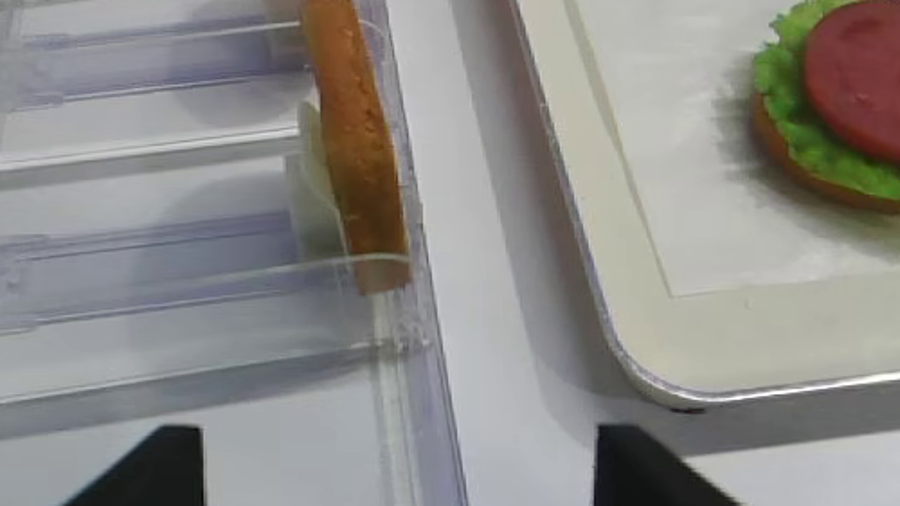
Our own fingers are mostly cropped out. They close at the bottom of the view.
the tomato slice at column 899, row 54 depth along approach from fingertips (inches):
10
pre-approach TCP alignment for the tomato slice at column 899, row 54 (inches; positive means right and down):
+8, -1
